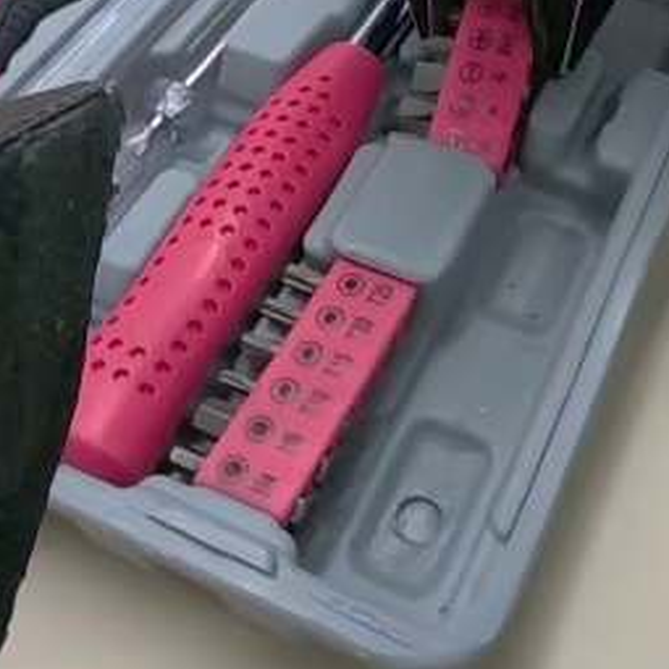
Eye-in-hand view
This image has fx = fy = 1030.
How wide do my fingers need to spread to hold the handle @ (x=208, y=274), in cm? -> That'd be about 1.9 cm.
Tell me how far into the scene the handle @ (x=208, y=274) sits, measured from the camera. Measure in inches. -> I'd estimate 7.1 in.
